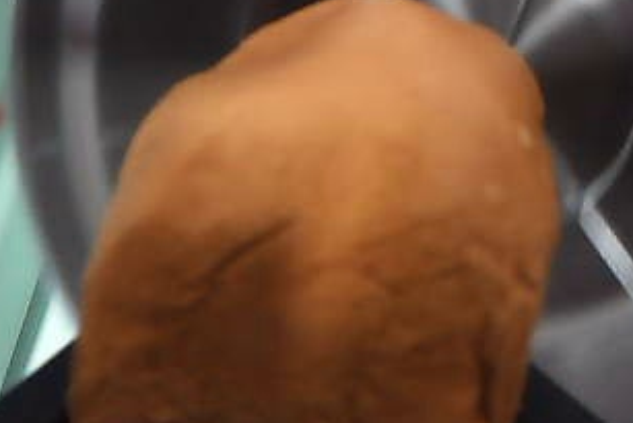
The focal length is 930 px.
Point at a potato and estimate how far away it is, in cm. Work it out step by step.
Position in the image: (316, 343)
Edges: (83, 291), (528, 354)
Apparent size = sqrt((528 - 83)**2 + (354 - 291)**2) = 449 px
Physical size ~ 4.3 cm
Depth = focal length * physical size / apparent size = 930 * 4.3 / 449 = 8.9 cm
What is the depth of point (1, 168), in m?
0.22
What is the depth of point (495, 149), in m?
0.09
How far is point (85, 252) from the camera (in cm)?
15.8
